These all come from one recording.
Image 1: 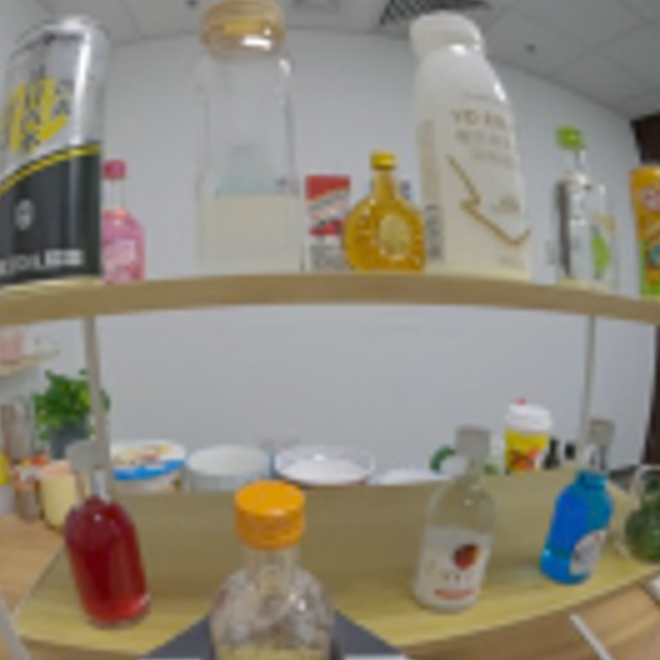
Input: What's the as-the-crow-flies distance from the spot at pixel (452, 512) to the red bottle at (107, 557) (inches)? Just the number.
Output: 6.6
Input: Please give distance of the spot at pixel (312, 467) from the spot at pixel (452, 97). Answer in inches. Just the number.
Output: 21.5
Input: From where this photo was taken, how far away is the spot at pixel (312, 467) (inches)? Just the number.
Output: 24.3
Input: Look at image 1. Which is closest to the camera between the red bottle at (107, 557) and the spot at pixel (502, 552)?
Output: red bottle at (107, 557)
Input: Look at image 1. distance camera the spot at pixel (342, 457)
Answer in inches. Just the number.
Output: 26.2
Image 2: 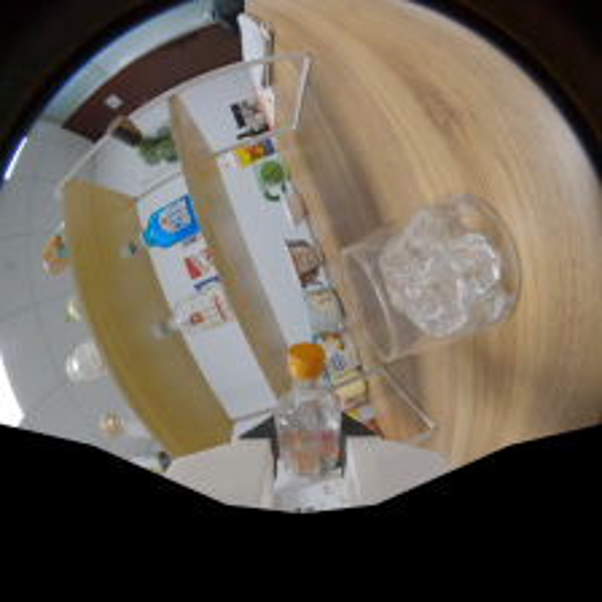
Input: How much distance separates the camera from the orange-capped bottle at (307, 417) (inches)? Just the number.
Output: 3.8
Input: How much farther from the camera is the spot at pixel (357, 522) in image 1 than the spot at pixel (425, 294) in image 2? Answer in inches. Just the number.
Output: 8.2
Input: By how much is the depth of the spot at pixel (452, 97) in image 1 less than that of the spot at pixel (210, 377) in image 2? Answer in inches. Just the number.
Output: 78.6
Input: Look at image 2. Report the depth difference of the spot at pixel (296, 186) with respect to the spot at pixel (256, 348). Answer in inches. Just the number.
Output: 14.3
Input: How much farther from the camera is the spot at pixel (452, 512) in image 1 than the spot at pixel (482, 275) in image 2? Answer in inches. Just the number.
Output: 4.3
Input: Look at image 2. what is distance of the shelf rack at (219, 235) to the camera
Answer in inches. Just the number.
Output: 7.0
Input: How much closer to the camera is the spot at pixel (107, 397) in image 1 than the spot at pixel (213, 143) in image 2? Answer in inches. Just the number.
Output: 17.0
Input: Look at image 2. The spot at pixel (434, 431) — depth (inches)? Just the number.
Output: 9.3
